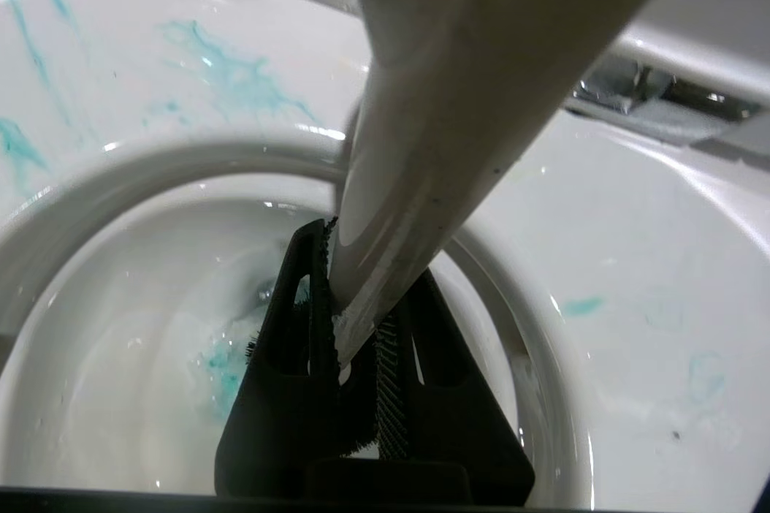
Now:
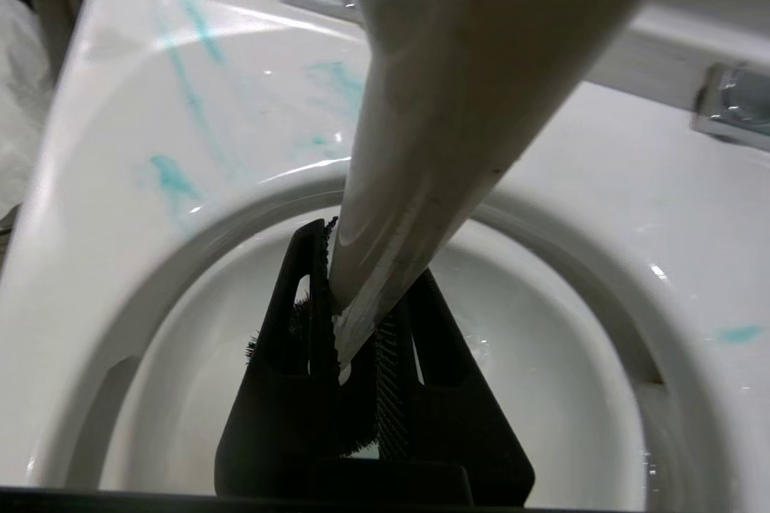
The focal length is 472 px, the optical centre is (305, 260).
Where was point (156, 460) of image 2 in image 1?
[42, 440]
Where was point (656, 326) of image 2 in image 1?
[516, 299]
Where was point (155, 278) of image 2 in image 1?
[6, 252]
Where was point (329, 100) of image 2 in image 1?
[183, 62]
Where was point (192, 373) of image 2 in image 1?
[80, 350]
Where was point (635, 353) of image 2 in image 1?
[508, 325]
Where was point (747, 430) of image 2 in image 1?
[588, 397]
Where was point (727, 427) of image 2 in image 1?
[573, 396]
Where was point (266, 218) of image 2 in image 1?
[135, 189]
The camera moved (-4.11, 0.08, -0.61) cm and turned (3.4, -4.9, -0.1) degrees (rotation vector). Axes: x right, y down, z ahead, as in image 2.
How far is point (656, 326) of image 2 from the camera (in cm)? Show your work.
Match in image 1: (516, 299)
Lens distortion: small
With the camera's turn undone = (516, 299) rotated by (-3.4, 4.9, 0.1) degrees = (568, 330)
Disparity in x = 568 - 656 = -88 px
Pixels from centre = 568 - 305 = 263 px
Depth = (focal length · move right - pixels from centre · move ahead) / disparity = (472 · (-4.11) - 263 · (-0.61)) / (-88) = (-1939.92 - (-160.43)) / (-88) = -1779.49 / (-88) = 20.2 cm
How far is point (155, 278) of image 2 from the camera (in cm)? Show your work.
Match in image 1: (6, 252)
Lens distortion: small
With the camera's turn undone = (6, 252) rotated by (-3.4, 4.9, 0.1) degrees = (60, 279)
Disparity in x = 60 - 155 = -95 px
Pixels from centre = 60 - 305 = -245 px
Depth = (focal length · move right - pixels from centre · move ahead) / disparity = (472 · (-4.11) - (-245) · (-0.61)) / (-95) = (-1939.92 - 149.45) / (-95) = -2089.37 / (-95) = 22.0 cm
